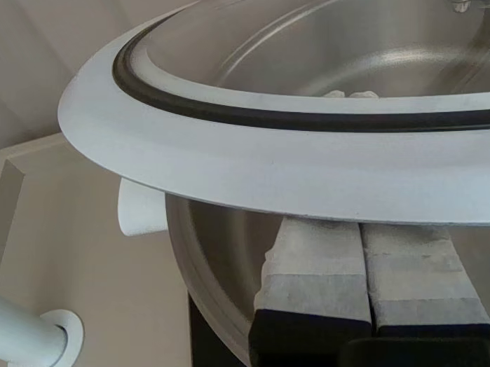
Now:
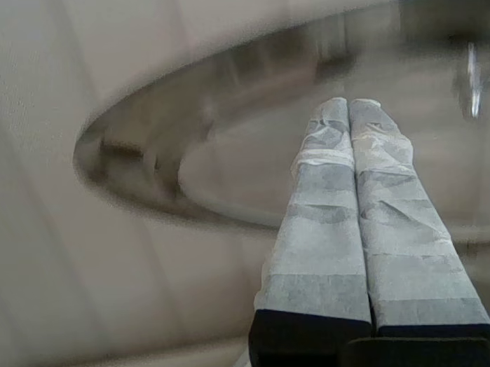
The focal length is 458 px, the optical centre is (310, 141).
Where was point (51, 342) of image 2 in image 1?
[43, 121]
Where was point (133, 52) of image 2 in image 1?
out of view
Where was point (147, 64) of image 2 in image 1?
out of view
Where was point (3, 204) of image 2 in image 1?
out of view
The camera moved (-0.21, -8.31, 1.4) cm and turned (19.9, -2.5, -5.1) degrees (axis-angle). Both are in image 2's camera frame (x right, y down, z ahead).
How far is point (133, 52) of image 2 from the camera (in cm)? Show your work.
In image 1: out of view, so can't triangulate
Estimated depth ≈ 33.2 cm
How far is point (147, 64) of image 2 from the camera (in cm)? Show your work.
In image 1: out of view, so can't triangulate
Estimated depth ≈ 33.8 cm
